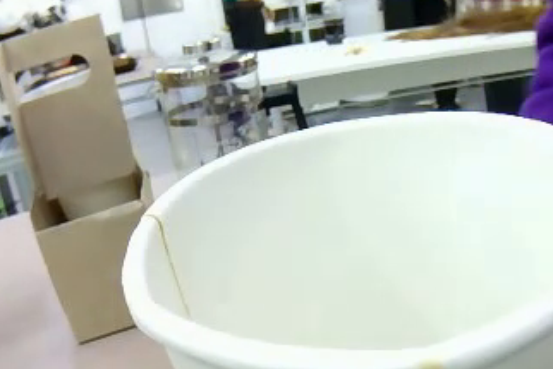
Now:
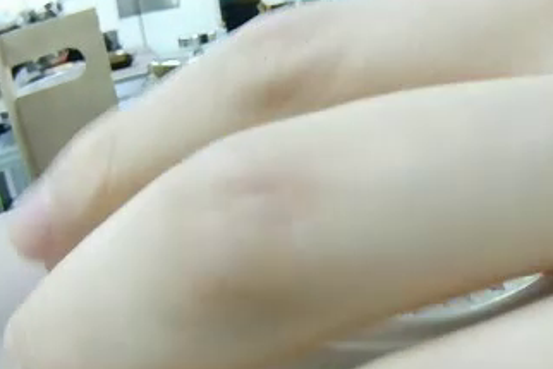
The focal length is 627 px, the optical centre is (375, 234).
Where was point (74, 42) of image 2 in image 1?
[78, 48]
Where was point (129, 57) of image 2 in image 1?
[133, 61]
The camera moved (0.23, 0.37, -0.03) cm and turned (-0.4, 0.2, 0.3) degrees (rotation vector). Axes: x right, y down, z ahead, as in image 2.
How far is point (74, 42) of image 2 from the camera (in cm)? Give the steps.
In image 1: (78, 48)
Lens distortion: too large to triangulate
Depth ≈ 43.5 cm
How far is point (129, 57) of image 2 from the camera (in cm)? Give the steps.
In image 1: (133, 61)
Lens distortion: too large to triangulate
Depth ≈ 191.3 cm
